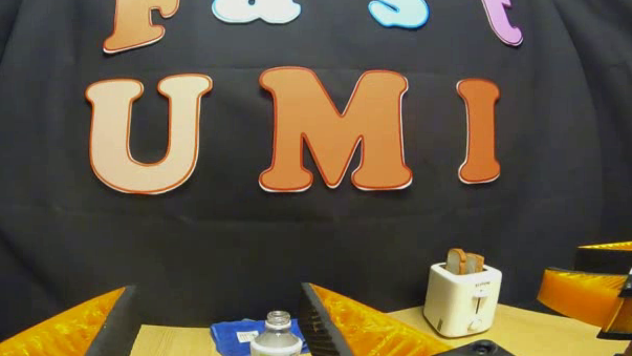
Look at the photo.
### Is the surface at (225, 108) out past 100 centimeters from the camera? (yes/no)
no

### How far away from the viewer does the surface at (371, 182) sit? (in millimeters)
approximately 752 millimeters

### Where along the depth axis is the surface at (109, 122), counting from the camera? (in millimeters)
approximately 642 millimeters

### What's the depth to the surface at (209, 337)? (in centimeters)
approximately 64.3 centimeters

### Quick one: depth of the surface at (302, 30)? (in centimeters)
approximately 77.2 centimeters

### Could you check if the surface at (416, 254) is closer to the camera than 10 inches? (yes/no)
no

